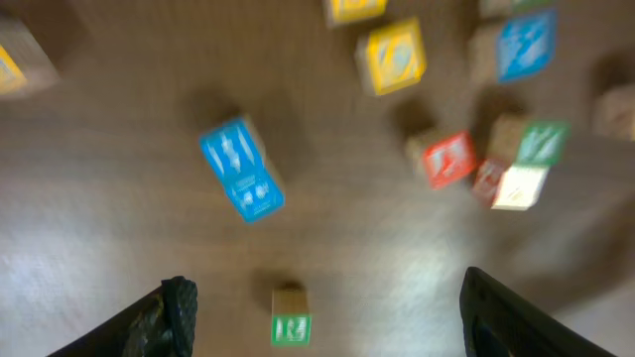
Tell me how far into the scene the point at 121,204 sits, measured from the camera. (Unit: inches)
~9.0 in

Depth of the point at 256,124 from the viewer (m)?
~0.216 m

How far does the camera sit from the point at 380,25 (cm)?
~20.1 cm

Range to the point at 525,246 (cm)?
~27.2 cm

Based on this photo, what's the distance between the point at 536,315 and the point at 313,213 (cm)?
~18.1 cm

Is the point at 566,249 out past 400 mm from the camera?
no

